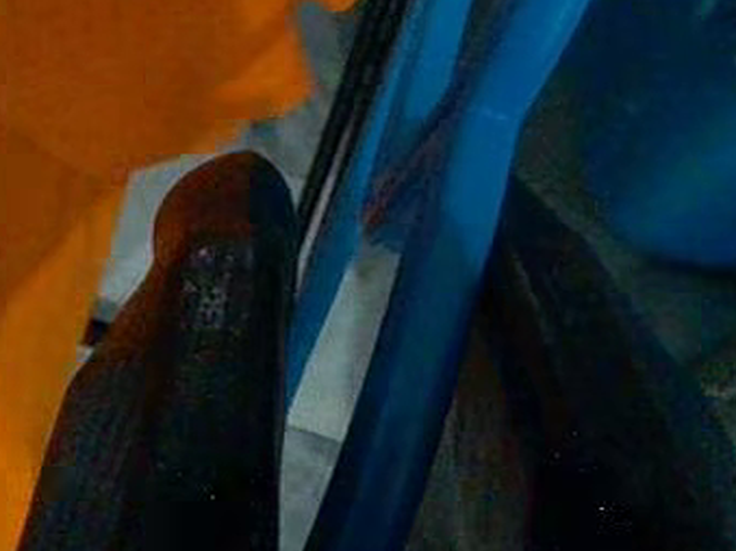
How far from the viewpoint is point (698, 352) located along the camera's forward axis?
1.650 ft

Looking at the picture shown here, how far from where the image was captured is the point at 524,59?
2.78 inches

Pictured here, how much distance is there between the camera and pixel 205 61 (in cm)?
28.4

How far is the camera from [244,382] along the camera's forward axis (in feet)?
0.215

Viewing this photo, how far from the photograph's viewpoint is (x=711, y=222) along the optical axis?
1.611 ft

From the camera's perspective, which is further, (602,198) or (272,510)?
(602,198)

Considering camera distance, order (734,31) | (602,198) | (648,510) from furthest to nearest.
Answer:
1. (602,198)
2. (734,31)
3. (648,510)

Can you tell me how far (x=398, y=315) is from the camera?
73 millimetres

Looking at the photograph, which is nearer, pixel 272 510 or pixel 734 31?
pixel 272 510

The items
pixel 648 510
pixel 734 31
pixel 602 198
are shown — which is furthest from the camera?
pixel 602 198

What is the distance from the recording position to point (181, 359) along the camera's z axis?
66mm

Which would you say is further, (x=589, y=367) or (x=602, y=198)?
(x=602, y=198)

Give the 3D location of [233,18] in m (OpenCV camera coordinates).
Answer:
(-0.044, -0.084, 0.279)

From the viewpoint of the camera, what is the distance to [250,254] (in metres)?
0.073

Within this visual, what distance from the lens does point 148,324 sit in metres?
0.069

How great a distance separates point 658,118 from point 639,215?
58mm

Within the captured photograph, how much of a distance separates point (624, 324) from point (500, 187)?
14 millimetres

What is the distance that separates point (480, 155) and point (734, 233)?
46.4 cm

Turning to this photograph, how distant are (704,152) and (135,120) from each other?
302 mm

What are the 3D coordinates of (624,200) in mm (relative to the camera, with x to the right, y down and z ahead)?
(146, -44, 512)

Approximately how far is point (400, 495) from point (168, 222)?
32 millimetres

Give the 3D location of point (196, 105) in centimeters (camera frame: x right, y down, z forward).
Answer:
(-5.9, -5.9, 29.9)

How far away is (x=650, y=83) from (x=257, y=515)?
47.5cm
